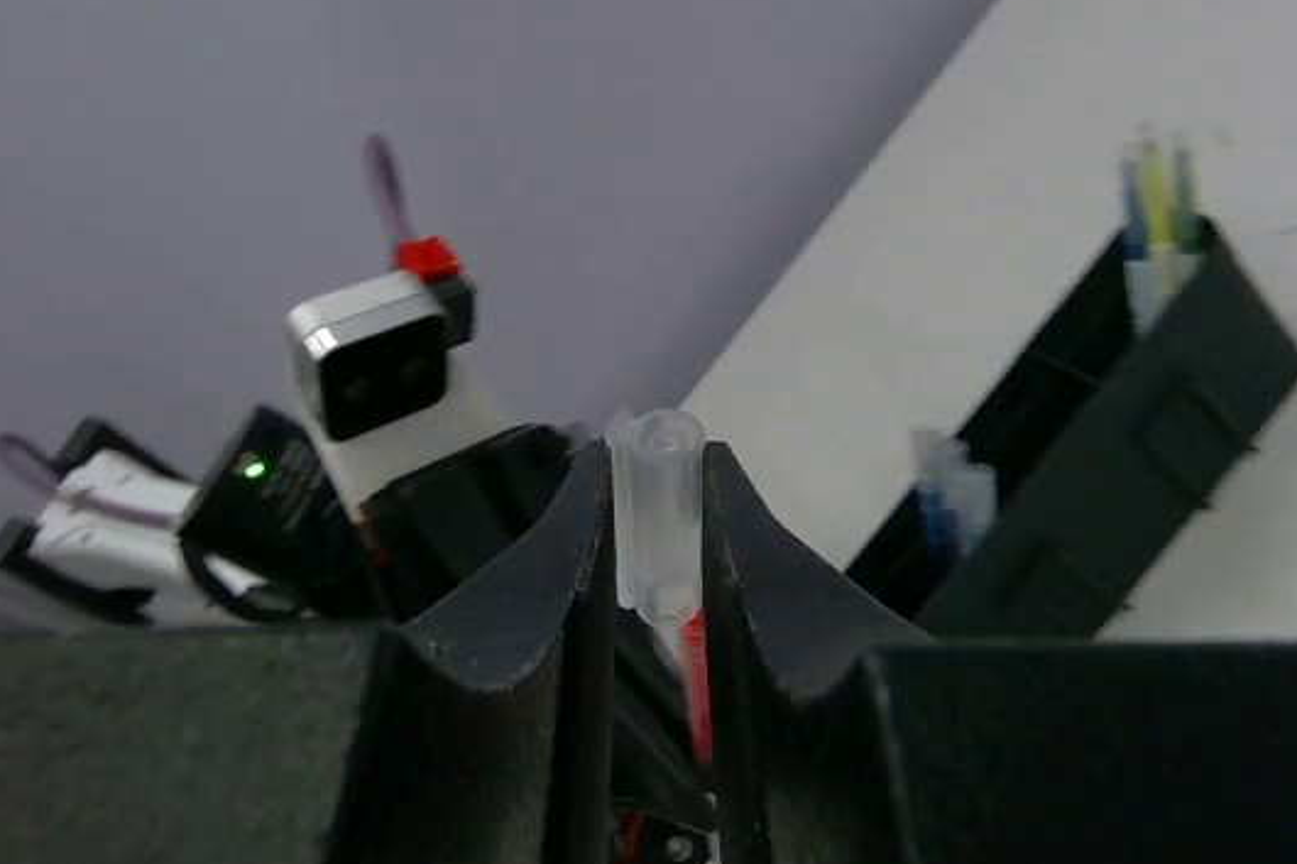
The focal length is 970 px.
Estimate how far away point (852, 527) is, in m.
0.593
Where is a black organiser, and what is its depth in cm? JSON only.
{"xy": [1112, 429], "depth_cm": 39.8}
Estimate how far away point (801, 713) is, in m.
0.042
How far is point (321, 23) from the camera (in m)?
0.685
